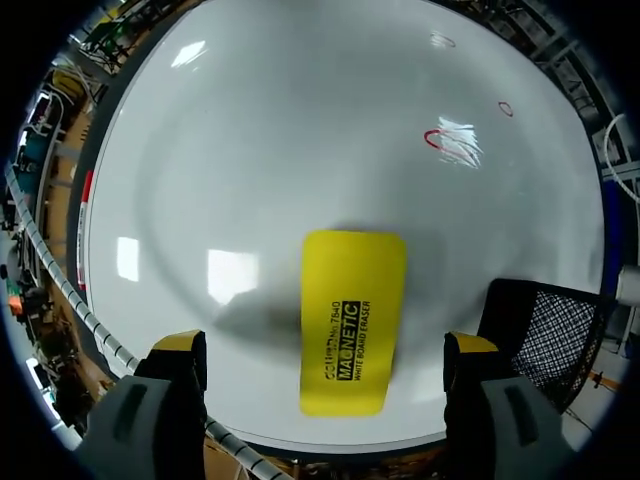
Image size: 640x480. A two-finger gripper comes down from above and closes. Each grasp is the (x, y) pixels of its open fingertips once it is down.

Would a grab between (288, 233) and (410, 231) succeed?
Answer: No

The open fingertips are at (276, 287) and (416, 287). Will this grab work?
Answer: Yes

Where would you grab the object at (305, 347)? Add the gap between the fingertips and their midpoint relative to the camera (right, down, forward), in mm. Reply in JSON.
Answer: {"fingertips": [[285, 325], [404, 327]], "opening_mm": 71, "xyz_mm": [12, 48, 115]}

